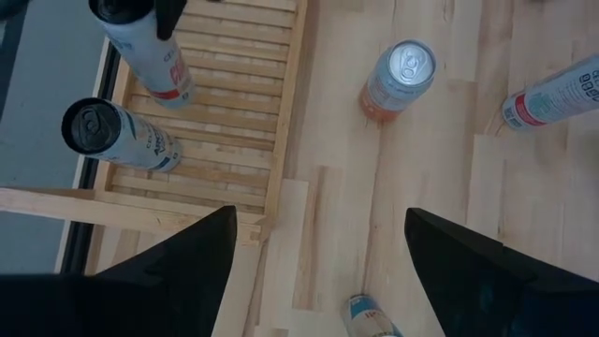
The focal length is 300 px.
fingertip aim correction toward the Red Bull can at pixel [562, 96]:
right by 11.4 inches, up by 0.7 inches
